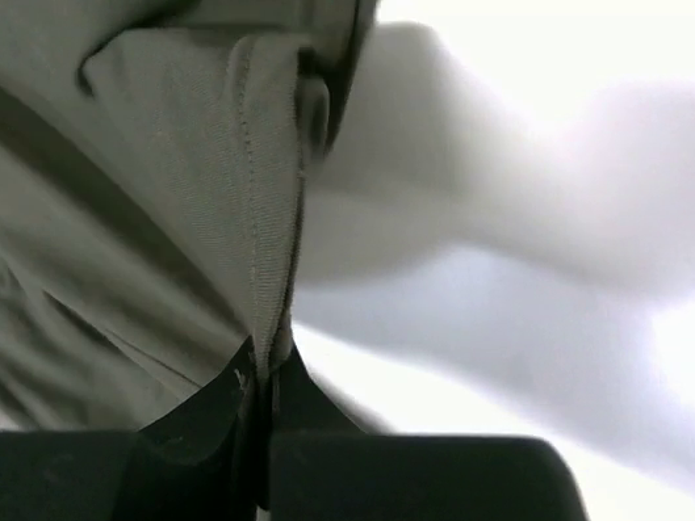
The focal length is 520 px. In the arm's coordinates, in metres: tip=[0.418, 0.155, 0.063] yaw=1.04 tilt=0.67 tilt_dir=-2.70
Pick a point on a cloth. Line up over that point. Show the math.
Cloth: at (84, 167)
Going straight down, the gripper lands at: (353, 271)
Offset right in the image ≈ -0.130 m
Offset up in the image ≈ 0.019 m
Image right, in the arm's axes = (cos(yaw), sin(yaw)) = (cos(1.04), sin(1.04)) = (0.506, 0.862)
Image up, in the arm's axes = (-sin(yaw), cos(yaw)) = (-0.862, 0.506)
Move = offset right × image right + offset up × image up = -0.130 × (0.506, 0.862) + 0.019 × (-0.862, 0.506) = (-0.082, -0.102) m
New position = tip + move = (0.418, 0.155) + (-0.082, -0.102) = (0.336, 0.053) m
Length of the move = √((-0.082)² + (-0.102)²) = 0.131 m
Lined up before moving (within 0.02 m)? 0.131 ≥ 0.02, so no
